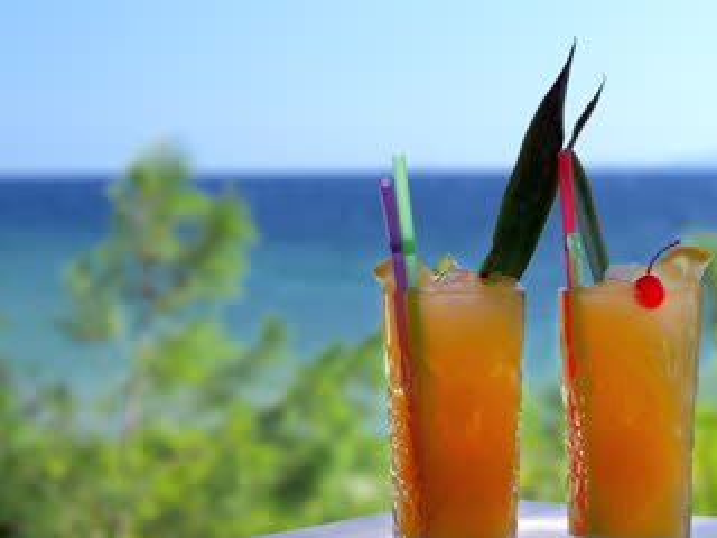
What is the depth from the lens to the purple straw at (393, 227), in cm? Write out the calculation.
Opposite edges: (385, 179), (402, 290)
Real size across the view ~ 5.8 cm
Apparent size = sqrt((402 - 385)**2 + (290 - 179)**2) = 112 px
Focal length ~ 2410 px
Depth = focal length * real size / apparent size = 2410 * 5.8 / 112 = 124.8 cm
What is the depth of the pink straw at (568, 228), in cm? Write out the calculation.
Opposite edges: (564, 149), (572, 288)
Real size across the view ~ 7.1 cm
Apparent size = sqrt((572 - 564)**2 + (288 - 149)**2) = 139 px
Depth = focal length * real size / apparent size = 2410 * 7.1 / 139 = 123.1 cm
